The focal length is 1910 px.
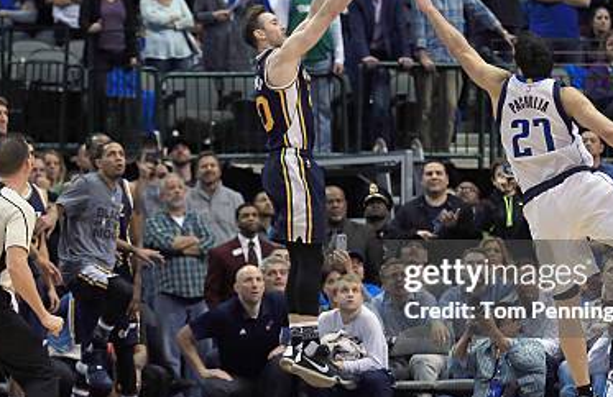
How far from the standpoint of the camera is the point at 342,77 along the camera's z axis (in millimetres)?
19023

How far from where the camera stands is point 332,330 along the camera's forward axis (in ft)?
50.1

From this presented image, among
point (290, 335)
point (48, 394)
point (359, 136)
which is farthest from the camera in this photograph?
point (359, 136)

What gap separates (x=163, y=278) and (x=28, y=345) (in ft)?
19.6

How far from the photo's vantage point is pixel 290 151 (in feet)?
44.6

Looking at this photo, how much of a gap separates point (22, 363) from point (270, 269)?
4986mm

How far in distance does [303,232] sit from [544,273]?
2187mm

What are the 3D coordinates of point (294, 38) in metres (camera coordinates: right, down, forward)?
(-0.08, -1.11, 13.24)

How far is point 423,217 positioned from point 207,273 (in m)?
2.01

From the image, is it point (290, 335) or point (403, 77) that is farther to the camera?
point (403, 77)

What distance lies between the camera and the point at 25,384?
11.5m

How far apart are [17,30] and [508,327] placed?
7008 millimetres

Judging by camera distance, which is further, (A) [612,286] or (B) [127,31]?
(B) [127,31]

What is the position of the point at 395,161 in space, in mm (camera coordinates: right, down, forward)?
(891, -371, 19160)

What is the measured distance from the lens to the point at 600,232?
1284 centimetres

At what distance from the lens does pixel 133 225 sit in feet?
52.3

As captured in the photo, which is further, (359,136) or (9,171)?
(359,136)

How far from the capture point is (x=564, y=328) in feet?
42.7

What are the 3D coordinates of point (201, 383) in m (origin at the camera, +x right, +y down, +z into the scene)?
(-0.86, 1.52, 15.68)

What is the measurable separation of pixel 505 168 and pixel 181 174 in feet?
10.4

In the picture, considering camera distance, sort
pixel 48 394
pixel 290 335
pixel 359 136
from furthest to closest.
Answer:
pixel 359 136, pixel 290 335, pixel 48 394

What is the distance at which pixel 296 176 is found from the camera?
1355 cm

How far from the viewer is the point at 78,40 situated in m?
20.3
